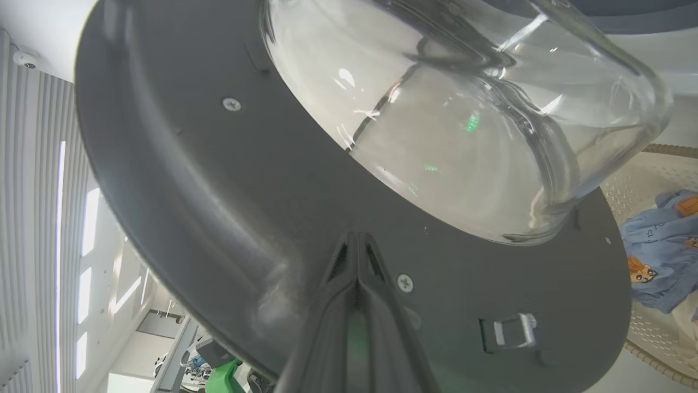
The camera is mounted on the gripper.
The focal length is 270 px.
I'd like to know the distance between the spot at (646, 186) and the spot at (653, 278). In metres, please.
Somewhere around 0.141 m.
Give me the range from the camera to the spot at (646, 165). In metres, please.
0.383 m from the camera.
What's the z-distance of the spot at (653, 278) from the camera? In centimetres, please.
Depth: 35.4 cm.
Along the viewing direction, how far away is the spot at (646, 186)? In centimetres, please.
Somewhere near 40.1 cm.
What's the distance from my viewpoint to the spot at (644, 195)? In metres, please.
Roughly 0.406 m.
